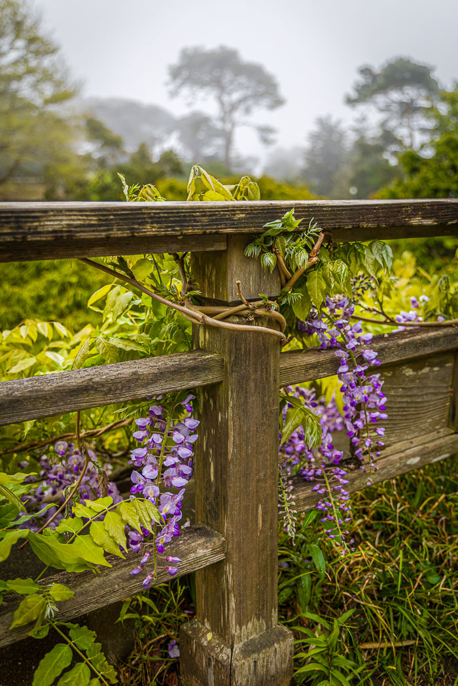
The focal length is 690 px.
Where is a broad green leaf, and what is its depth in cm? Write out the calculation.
Position in the image: (58, 553)
Endpoints: (28, 537), (91, 568)
Span in pixels = sqrt((91 - 28)^2 + (568 - 537)^2) = 70 px
Real span: about 8.8 cm
Depth = focal length * real span / span in pixels = 690 * 8.8 / 70 = 86.7 cm
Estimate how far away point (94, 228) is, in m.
0.784
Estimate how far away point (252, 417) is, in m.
1.016
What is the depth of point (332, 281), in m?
1.005
